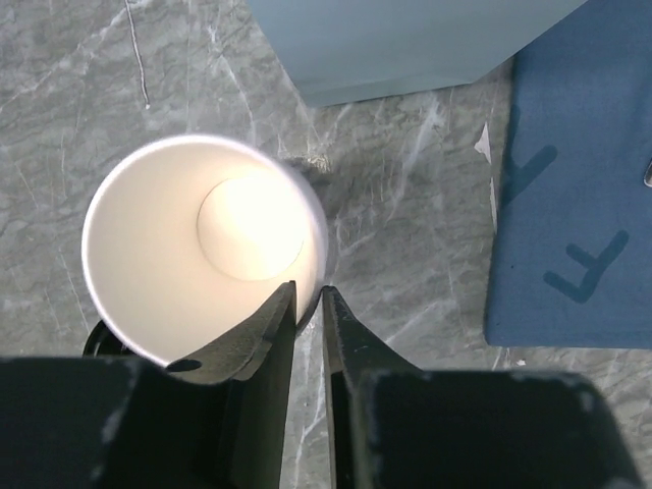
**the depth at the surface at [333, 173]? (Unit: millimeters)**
277mm

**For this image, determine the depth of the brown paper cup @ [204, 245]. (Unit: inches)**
8.0in

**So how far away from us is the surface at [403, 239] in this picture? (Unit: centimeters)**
28.2cm

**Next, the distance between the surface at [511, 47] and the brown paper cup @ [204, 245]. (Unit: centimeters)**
17.6cm

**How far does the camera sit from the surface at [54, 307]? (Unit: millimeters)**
305mm

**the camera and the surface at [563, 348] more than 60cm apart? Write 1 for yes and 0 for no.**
0

